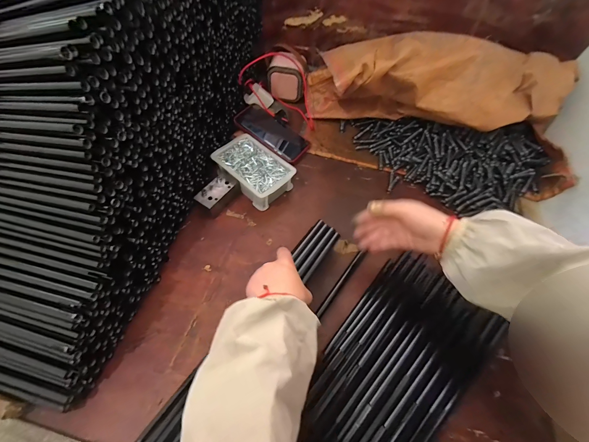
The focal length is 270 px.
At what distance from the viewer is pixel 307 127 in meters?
0.65

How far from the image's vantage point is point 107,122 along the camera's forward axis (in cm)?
32.4

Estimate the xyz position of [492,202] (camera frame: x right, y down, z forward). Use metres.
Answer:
(0.394, -0.036, 0.547)

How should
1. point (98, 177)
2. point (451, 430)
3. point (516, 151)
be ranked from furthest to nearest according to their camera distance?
point (516, 151)
point (451, 430)
point (98, 177)

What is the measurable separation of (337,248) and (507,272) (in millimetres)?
259

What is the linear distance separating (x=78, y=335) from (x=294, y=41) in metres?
0.70

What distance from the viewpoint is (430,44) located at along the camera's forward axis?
1.600 ft

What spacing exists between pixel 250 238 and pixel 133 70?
29.5 centimetres

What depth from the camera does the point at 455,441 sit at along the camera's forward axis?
36.8 centimetres

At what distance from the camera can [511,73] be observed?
18.22 inches

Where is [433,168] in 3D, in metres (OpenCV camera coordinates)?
(0.290, -0.109, 0.573)

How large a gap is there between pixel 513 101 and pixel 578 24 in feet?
0.70

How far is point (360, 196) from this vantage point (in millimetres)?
563

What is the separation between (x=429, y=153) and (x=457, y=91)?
130 millimetres

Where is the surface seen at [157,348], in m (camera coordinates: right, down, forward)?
(-0.197, 0.184, 0.395)

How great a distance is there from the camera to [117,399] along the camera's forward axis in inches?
14.34

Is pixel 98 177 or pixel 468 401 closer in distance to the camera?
pixel 98 177

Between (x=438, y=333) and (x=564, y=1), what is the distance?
2.023 feet

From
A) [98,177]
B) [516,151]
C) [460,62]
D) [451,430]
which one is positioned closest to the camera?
[98,177]

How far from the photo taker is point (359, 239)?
43.5 cm

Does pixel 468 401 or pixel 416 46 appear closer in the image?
pixel 468 401

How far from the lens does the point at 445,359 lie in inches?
16.53

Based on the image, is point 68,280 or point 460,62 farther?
point 460,62
